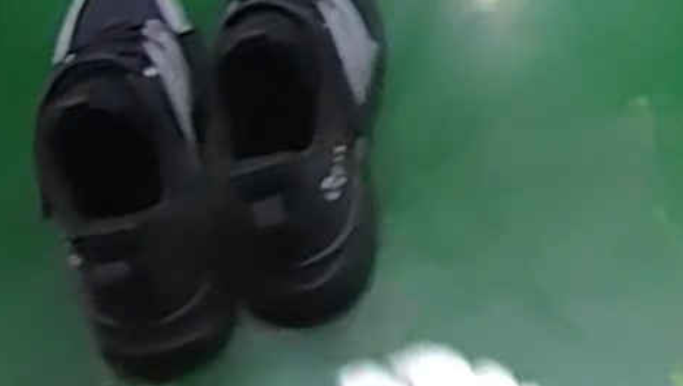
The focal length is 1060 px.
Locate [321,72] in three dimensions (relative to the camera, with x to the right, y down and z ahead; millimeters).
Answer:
(-11, -66, 587)

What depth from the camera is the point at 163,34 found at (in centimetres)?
67.7

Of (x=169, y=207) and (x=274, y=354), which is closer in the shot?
(x=169, y=207)

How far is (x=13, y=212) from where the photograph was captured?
682mm

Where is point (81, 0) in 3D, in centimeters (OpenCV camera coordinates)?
(-17.9, -13.3, 74.2)

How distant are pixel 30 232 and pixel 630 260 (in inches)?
14.51

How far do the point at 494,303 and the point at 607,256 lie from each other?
0.072 meters

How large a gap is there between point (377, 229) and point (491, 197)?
0.245ft

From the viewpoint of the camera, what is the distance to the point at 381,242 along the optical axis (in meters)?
0.637

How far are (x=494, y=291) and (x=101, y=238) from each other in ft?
0.732

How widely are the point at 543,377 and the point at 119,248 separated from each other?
237 mm

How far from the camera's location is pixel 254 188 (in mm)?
537

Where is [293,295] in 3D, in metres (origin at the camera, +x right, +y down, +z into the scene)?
(-0.027, 0.059, 0.613)

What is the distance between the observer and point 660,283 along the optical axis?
0.604 m

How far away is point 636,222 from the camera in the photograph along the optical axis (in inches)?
24.67

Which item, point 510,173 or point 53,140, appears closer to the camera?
point 53,140

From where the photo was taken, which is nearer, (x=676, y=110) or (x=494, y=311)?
(x=494, y=311)

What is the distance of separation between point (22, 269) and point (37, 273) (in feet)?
0.038

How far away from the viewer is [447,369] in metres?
0.453

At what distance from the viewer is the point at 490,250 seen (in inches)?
24.71

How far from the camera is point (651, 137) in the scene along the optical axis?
65.8cm
